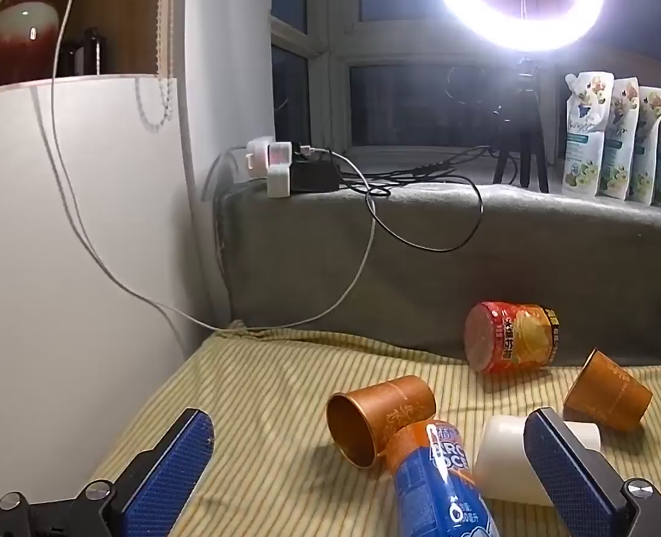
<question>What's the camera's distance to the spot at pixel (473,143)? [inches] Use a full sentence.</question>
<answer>Relative to the camera, the spot at pixel (473,143) sits at a depth of 44.3 in.</answer>
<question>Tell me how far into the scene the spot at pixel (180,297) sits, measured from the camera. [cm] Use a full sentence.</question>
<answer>From the lens, the spot at pixel (180,297) is about 53.0 cm away.</answer>
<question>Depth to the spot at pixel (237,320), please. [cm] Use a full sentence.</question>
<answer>Relative to the camera, the spot at pixel (237,320) sits at a depth of 56.8 cm.</answer>
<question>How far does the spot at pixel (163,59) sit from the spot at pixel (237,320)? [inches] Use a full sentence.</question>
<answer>The straight-line distance between the spot at pixel (237,320) and the spot at pixel (163,59) is 16.9 in.</answer>
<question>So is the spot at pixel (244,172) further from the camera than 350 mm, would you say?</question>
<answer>Yes</answer>
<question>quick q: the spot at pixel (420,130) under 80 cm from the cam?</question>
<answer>No</answer>
